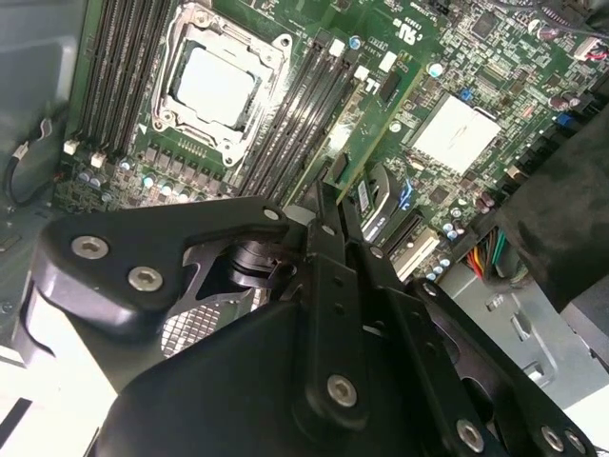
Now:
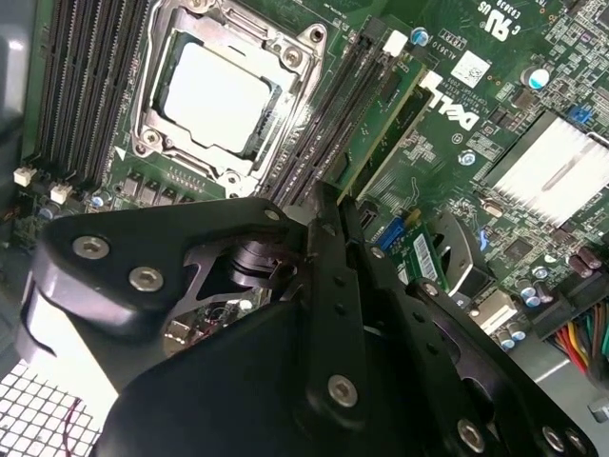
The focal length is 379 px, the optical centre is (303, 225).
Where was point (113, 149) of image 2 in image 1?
[137, 126]
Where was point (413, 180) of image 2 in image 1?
[359, 144]
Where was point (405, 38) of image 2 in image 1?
[343, 44]
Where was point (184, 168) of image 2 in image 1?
[191, 139]
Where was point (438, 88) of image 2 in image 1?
[370, 77]
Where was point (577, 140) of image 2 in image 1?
[465, 112]
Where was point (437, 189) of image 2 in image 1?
[375, 150]
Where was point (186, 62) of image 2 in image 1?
[193, 61]
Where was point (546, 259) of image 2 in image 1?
[459, 202]
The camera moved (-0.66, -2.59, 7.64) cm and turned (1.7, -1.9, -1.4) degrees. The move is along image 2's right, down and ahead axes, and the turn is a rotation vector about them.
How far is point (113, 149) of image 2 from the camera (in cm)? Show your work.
Same point in image 1: (137, 126)
Lens distortion: small
Without the rotation = (137, 126) rotated by (-1.7, 1.9, 1.4) degrees = (155, 135)
Parallax in x = 155 − 113 = 42 px
Pixels from centre = 155 − 303 = -148 px
Depth = (focal length × move right − pixels from centre × move ahead) ÷ parallax = (379 × (-0.66) − (-148) × 7.64) ÷ 42 = (-250.14 − (-1130.72)) ÷ 42 = 880.58 ÷ 42 = 21.0 cm
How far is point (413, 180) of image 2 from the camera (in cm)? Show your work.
Same point in image 1: (359, 144)
Lens distortion: small
Without the rotation = (359, 144) rotated by (-1.7, 1.9, 1.4) degrees = (373, 157)
Parallax in x = 373 − 413 = -40 px
Pixels from centre = 373 − 303 = 70 px
Depth = (focal length × move right − pixels from centre × move ahead) ÷ parallax = (379 × (-0.66) − 70 × 7.64) ÷ (-40) = (-250.14 − 534.8) ÷ (-40) = -784.94 ÷ (-40) = 19.6 cm
